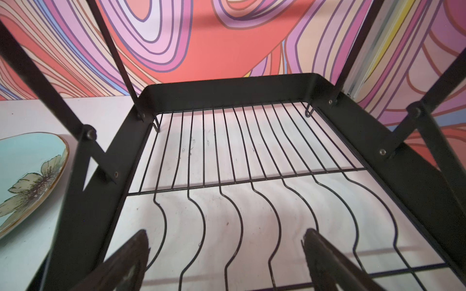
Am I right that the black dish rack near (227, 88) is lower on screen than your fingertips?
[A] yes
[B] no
B
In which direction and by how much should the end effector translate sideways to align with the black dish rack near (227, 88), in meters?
left: 0.003 m
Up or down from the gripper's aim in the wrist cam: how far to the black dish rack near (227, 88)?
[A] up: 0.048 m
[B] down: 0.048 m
A
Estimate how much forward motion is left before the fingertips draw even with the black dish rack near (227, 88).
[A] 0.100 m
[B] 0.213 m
B
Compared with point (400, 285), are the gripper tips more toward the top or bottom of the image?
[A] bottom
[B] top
B
